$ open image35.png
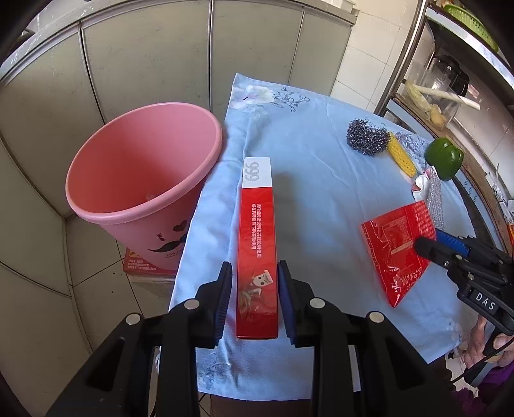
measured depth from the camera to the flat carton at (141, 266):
0.356 m
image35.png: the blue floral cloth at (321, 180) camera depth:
0.220 m
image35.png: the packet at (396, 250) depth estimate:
0.145 m
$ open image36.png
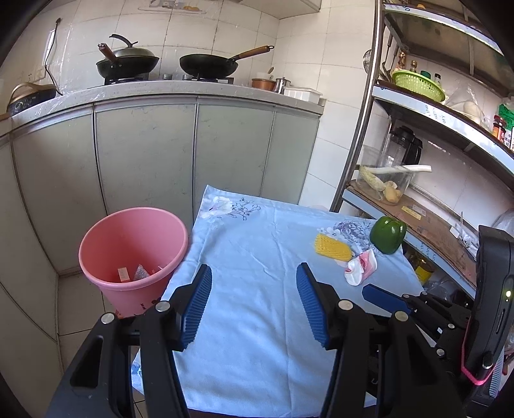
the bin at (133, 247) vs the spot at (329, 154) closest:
the bin at (133, 247)
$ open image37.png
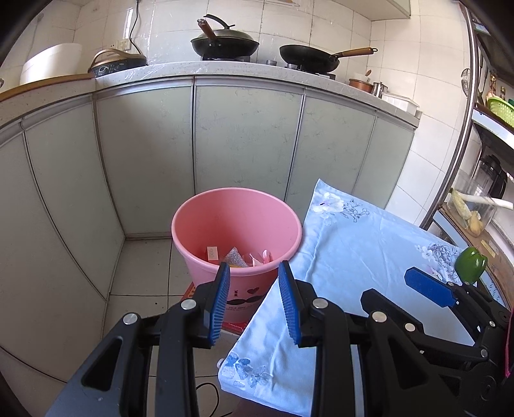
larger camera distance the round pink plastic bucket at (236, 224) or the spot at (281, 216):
the round pink plastic bucket at (236, 224)
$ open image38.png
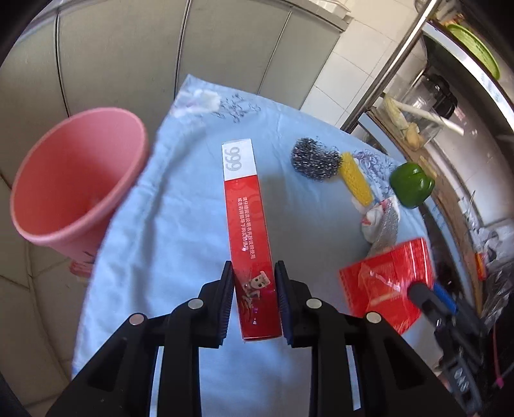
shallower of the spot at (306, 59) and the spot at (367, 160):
the spot at (367, 160)
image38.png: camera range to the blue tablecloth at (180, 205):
0.187 m
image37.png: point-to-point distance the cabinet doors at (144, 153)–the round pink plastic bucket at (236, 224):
0.473 m
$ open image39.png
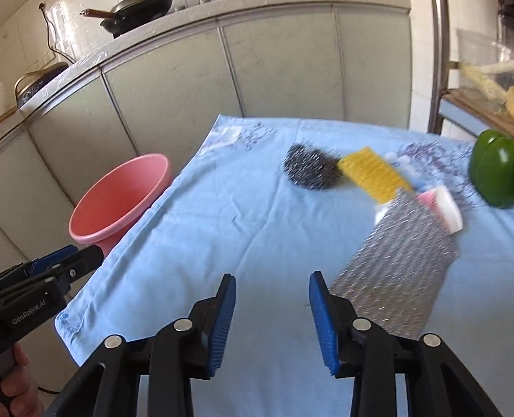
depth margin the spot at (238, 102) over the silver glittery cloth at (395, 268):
0.606 m
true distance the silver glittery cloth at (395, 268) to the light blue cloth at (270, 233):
0.127 m
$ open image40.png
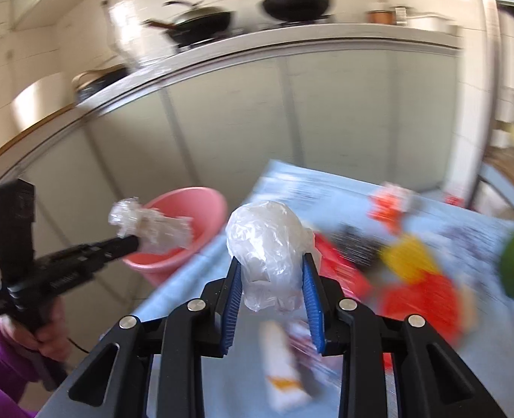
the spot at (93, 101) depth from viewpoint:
0.631 m
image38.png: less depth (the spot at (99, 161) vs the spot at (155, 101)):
the spot at (99, 161)
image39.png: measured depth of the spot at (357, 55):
0.714 m
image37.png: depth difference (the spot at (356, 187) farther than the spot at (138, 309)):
0.362 m
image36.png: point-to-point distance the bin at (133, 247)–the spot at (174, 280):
0.231 m
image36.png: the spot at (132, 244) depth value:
0.410 m
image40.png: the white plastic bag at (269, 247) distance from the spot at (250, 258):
0.011 m
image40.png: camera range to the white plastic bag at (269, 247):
0.117 m
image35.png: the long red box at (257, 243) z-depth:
0.121 m
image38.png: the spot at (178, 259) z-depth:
0.162 m
